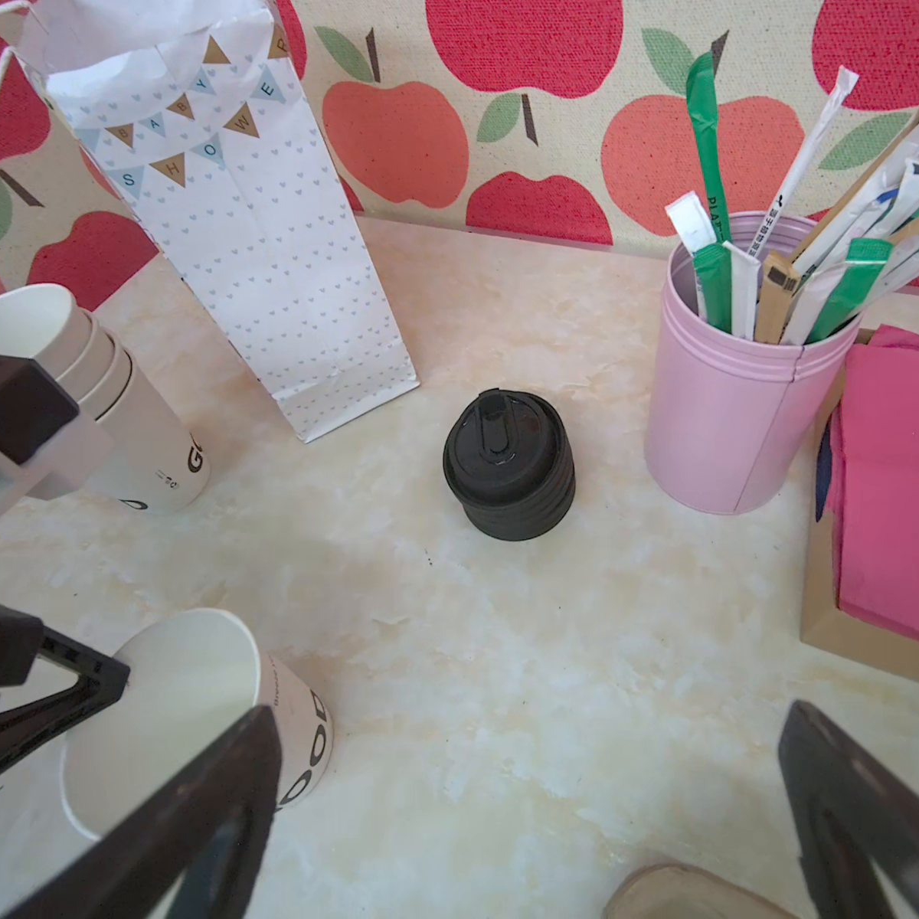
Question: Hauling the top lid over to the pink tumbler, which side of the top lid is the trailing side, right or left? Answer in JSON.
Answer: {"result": "left"}

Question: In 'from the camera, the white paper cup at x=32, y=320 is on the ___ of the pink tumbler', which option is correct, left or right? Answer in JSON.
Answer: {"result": "left"}

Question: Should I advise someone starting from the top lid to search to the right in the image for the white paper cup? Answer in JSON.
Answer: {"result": "no"}

